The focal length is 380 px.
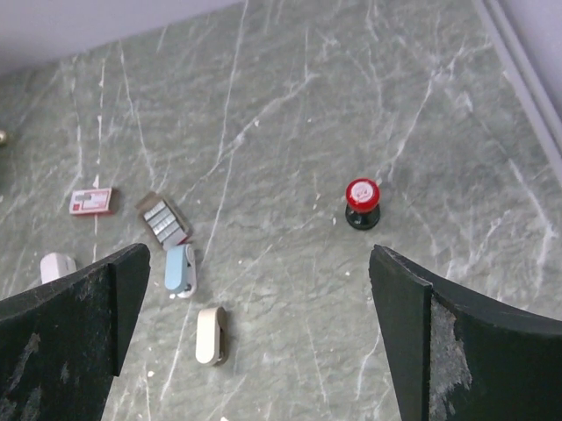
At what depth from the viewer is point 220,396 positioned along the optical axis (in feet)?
1.421

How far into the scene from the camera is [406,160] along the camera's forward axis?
1.604 feet

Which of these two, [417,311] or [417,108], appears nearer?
[417,311]

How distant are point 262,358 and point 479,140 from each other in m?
0.375

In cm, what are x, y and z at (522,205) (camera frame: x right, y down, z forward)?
(27.8, -0.5, 44.1)

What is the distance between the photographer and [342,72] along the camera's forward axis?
557 mm

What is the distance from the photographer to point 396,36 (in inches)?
22.04

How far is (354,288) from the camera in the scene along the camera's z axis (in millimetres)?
446

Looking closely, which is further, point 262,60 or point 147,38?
point 147,38

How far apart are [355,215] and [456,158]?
0.151 meters

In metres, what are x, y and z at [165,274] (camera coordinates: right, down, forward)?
(-0.139, 0.078, 0.457)

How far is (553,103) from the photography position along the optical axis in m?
0.489

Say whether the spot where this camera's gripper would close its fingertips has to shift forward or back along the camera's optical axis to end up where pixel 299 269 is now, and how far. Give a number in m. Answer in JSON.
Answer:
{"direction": "forward", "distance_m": 0.318}

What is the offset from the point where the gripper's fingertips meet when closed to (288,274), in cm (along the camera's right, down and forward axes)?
(1.8, 6.0, 31.8)

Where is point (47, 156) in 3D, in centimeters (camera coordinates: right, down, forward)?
(-38.5, -8.9, 61.7)

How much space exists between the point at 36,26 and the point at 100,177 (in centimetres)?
30.2

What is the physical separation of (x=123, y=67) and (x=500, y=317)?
2.341ft

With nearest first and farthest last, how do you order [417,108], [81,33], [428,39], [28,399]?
1. [28,399]
2. [417,108]
3. [428,39]
4. [81,33]

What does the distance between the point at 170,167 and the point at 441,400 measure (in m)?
0.524

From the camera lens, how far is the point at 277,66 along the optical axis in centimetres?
58.5

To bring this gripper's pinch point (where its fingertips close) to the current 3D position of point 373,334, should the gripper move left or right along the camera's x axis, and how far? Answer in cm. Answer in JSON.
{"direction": "right", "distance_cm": 11.1}

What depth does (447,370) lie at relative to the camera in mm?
83

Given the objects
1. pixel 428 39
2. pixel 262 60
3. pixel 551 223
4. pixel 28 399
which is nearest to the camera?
pixel 28 399

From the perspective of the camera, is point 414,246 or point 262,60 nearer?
point 414,246

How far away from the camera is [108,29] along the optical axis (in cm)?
66.0

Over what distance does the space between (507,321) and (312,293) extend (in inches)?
15.26

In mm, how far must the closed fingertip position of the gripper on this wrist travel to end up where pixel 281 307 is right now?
321
